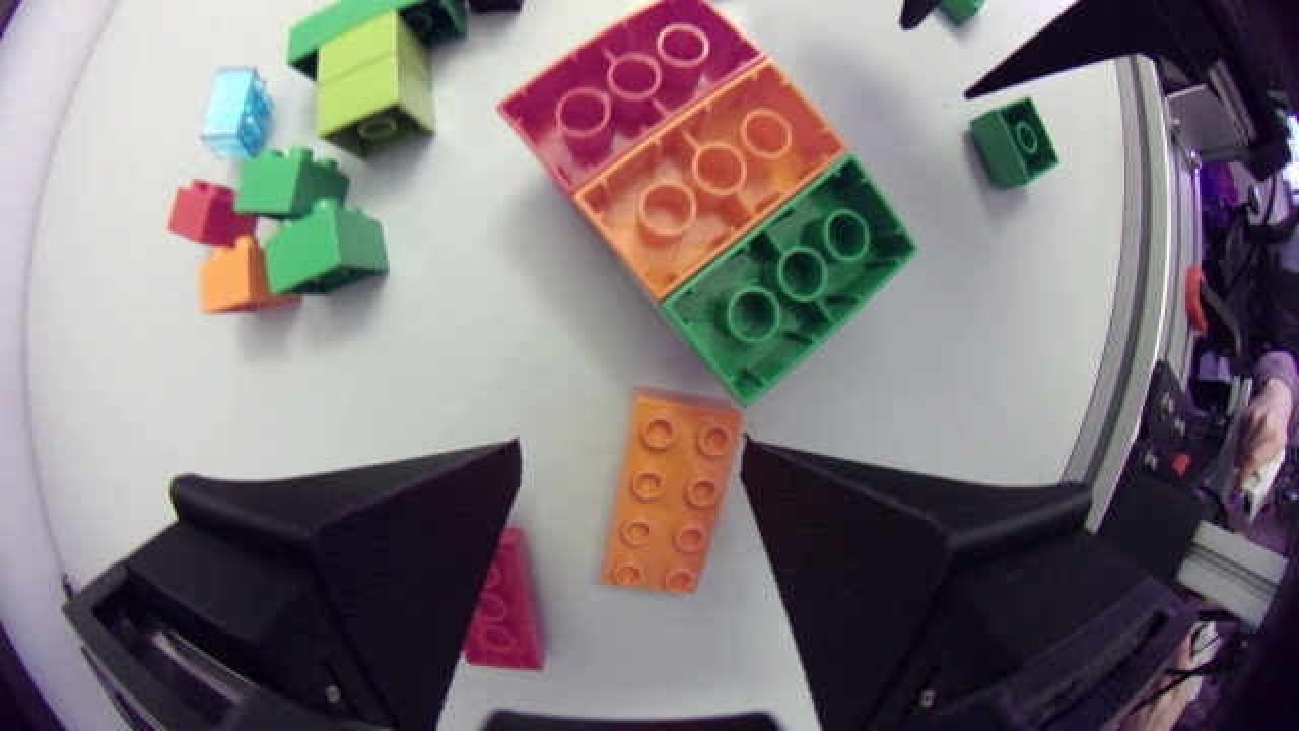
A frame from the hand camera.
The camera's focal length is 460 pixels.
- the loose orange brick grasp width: 3 centimetres
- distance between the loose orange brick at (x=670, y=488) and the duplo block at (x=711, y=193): 8 centimetres
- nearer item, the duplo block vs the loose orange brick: The duplo block
